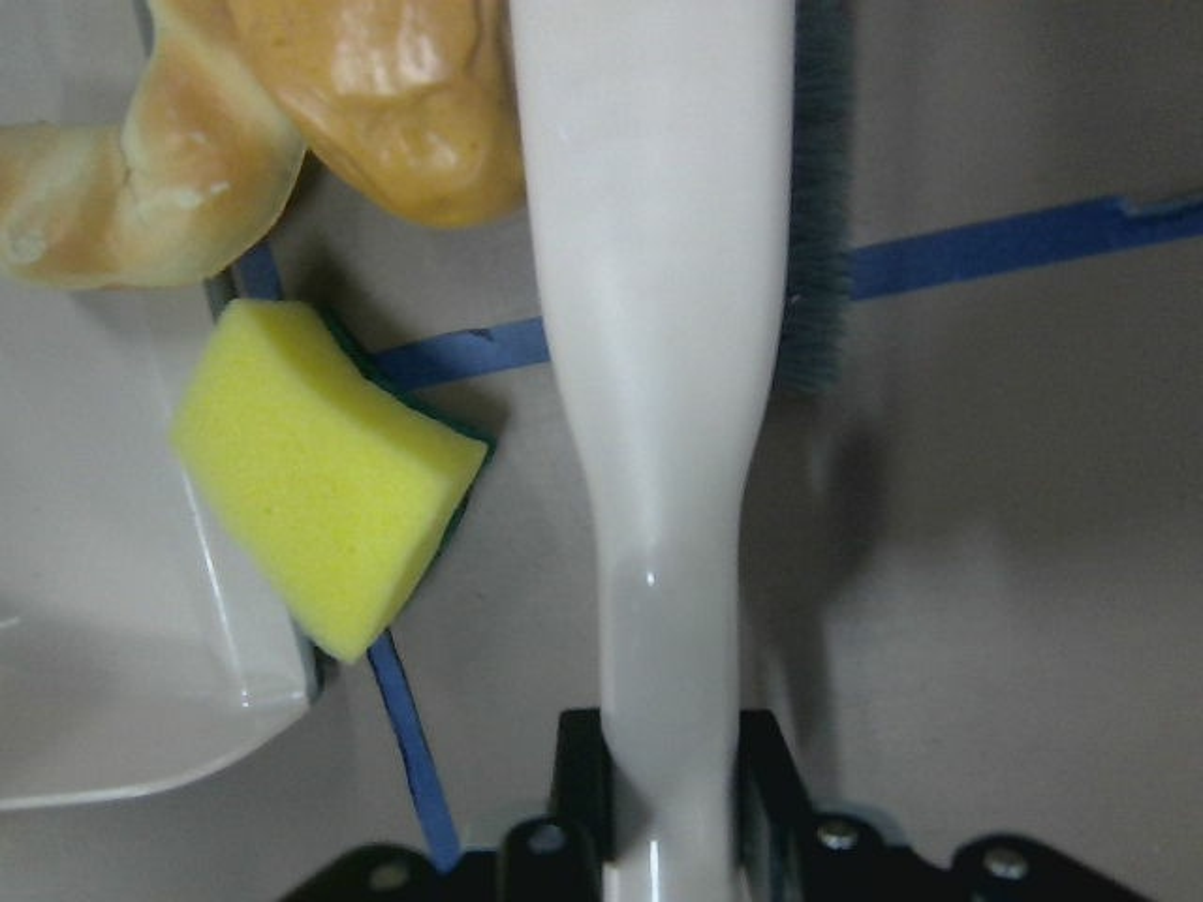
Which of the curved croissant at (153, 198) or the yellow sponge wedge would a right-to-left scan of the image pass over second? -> the curved croissant
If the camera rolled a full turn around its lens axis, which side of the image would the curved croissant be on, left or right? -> left
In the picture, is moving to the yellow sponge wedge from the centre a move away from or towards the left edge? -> towards
